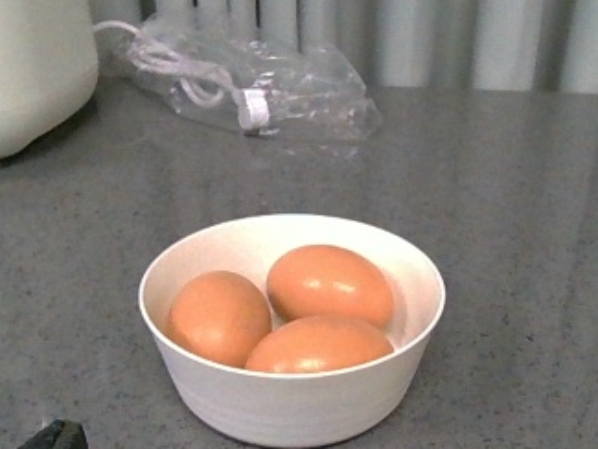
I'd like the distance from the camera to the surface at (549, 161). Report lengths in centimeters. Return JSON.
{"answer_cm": 53.3}
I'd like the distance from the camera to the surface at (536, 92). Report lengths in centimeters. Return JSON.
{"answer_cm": 68.4}
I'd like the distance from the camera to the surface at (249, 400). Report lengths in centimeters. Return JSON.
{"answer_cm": 24.4}
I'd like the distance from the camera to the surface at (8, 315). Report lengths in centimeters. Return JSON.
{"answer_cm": 35.1}
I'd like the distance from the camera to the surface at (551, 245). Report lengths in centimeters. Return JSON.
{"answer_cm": 41.5}
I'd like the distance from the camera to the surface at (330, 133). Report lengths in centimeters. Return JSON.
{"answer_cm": 57.2}
